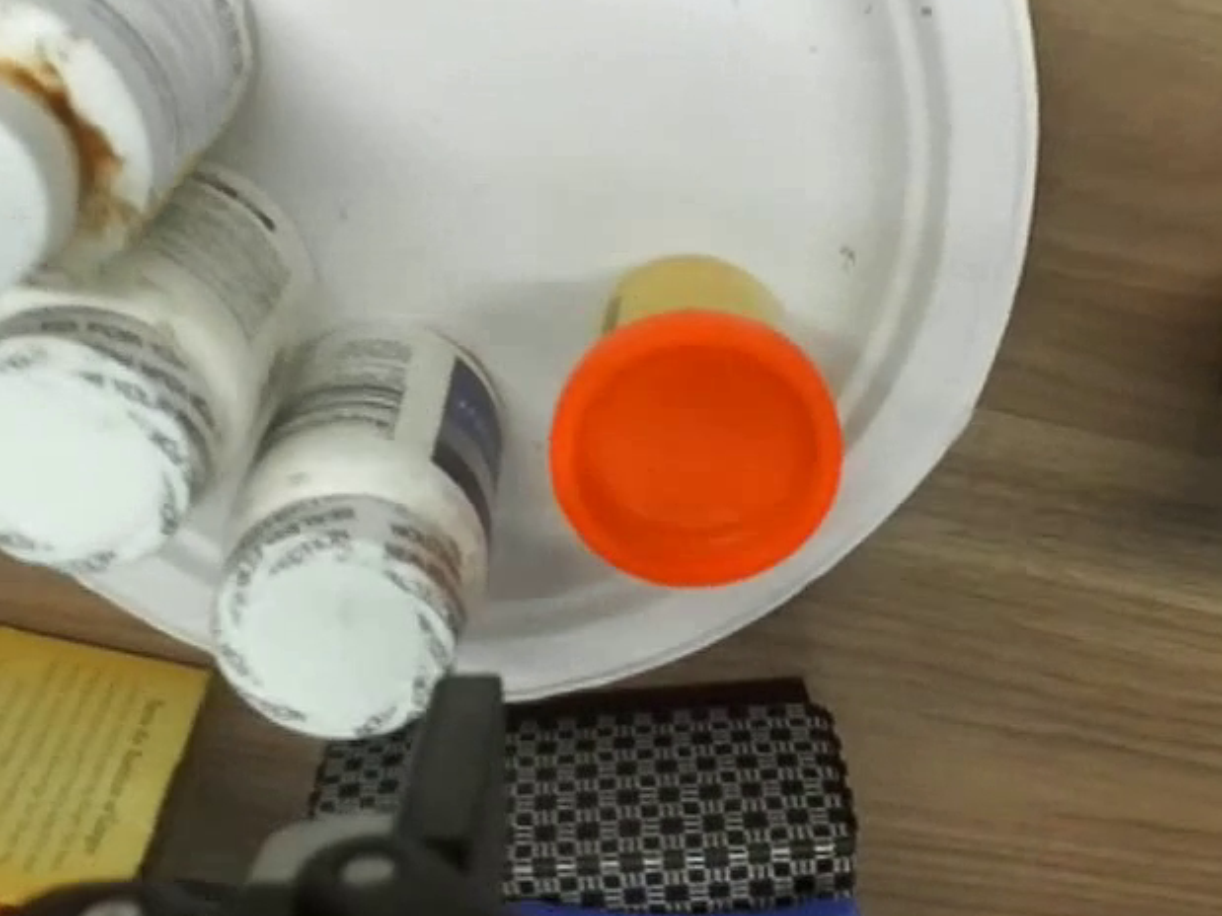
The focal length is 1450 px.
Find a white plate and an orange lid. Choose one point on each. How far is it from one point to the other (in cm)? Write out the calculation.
White plate: pixel (575, 48), depth: about 26.7 cm
Orange lid: pixel (697, 451), depth: about 24.9 cm
Offset across the image: about 7.8 cm
Depth offset = 26.7 - 24.9 = 1.8 cm
Distance = sqrt(offset across the image^2 + depth offset^2) = sqrt(7.8^2 + 1.8^2) = 8.0 cm
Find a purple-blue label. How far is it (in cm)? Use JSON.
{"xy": [464, 433], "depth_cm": 27.0}
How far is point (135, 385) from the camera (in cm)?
21.2
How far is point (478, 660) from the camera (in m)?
0.314
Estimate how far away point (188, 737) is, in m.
0.321
